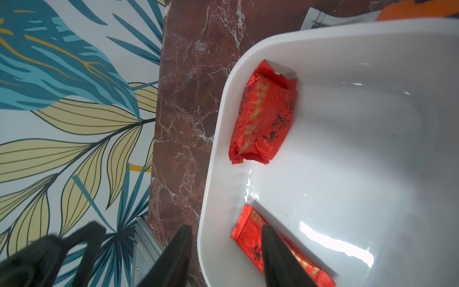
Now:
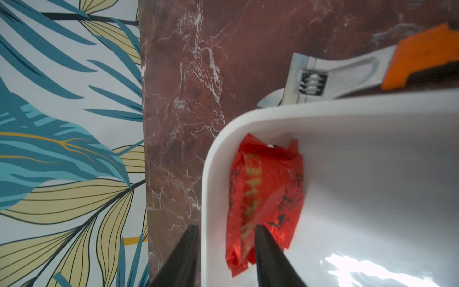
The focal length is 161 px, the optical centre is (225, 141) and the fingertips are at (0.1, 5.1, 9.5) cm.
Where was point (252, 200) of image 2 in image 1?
[257, 108]
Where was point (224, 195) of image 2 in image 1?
[236, 108]
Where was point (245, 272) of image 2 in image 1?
[241, 165]
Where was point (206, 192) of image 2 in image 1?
[224, 102]
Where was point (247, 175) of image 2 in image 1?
[257, 89]
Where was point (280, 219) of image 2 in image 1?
[271, 135]
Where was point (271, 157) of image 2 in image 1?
[276, 83]
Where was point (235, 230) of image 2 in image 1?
[240, 129]
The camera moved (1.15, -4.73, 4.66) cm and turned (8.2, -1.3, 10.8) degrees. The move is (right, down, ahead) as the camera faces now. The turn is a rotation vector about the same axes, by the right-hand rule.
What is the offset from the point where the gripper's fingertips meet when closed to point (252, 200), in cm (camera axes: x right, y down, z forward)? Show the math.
Same point in image 1: (257, 108)
Lens distortion: small, but non-square pixels can throw off triangulation
Estimated depth ≈ 10.2 cm
Right of the camera ≈ 1.7 cm
Down from the camera ≈ 3.5 cm
From the fingertips = (right, down, depth) − fingertips = (1.7, 3.5, 10.2) − (0.1, 5.1, 9.5) = (1.6, -1.6, 0.7) cm
Between the fingers? maybe
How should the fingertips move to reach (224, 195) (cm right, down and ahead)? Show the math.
Same point in image 1: (236, 108)
Lens distortion: small, but non-square pixels can throw off triangulation
Estimated depth ≈ 12.0 cm
Right of the camera ≈ 0.0 cm
Down from the camera ≈ 3.8 cm
From the fingertips = (right, down, depth) − fingertips = (0.0, 3.8, 12.0) − (0.1, 5.1, 9.5) = (-0.1, -1.3, 2.5) cm
Between the fingers? no
